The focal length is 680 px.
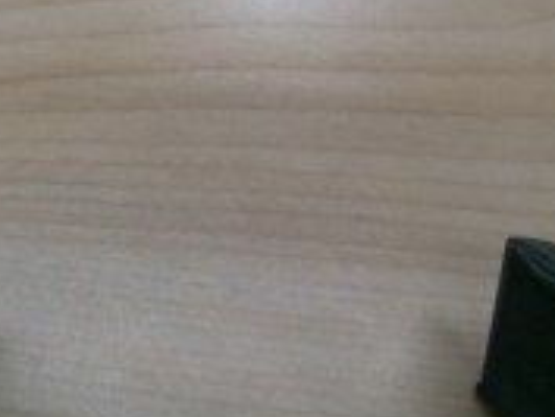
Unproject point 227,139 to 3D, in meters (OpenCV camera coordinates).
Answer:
(-0.009, -0.012, 0.124)

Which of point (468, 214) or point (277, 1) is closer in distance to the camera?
point (468, 214)

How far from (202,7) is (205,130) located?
3.1 centimetres

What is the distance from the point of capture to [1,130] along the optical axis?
0.389ft

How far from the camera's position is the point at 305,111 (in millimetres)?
130

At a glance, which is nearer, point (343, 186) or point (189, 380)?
point (189, 380)

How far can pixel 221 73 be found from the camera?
0.132m

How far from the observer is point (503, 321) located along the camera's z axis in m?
0.090

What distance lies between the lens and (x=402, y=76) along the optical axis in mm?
138

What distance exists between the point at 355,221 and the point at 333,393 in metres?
0.030

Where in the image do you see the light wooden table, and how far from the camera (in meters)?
[205, 95], 0.129 meters

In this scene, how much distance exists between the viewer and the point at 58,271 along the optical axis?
107mm

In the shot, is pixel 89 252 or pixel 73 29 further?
pixel 73 29

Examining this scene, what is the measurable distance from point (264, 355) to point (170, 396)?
16mm

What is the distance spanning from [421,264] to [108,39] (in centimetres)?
7.3

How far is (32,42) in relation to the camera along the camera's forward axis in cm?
13.0

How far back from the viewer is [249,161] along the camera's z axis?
0.123m

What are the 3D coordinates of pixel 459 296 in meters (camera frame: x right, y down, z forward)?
(0.028, 0.014, 0.115)
